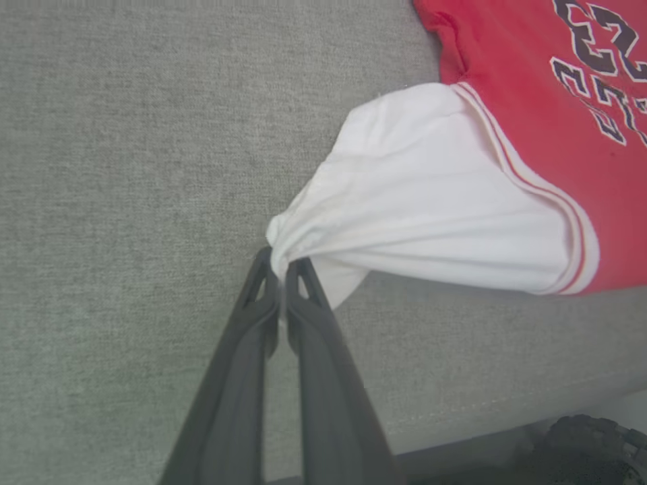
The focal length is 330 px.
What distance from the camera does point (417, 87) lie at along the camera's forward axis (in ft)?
0.558

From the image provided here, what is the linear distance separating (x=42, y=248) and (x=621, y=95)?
1.160 ft

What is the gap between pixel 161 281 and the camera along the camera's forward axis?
12.5cm

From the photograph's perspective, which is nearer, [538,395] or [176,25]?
[176,25]

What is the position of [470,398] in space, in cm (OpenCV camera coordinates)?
(7.0, 7.5, 16.4)

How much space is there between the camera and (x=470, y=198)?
154 mm

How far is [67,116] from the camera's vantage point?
125 mm

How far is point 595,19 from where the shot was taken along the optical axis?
0.833ft

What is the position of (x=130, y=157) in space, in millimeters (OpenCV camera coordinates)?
(-80, -35, 129)

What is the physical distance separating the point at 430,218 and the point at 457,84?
0.088m

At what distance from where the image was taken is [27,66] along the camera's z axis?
0.410 feet

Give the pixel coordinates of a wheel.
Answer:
[595, 445]

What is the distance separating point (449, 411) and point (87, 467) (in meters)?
0.152

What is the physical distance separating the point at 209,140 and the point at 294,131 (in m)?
0.039

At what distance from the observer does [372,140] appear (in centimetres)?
15.6

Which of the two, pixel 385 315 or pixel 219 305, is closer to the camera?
pixel 219 305

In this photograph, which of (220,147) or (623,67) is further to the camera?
(623,67)

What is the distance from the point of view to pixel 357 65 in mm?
172
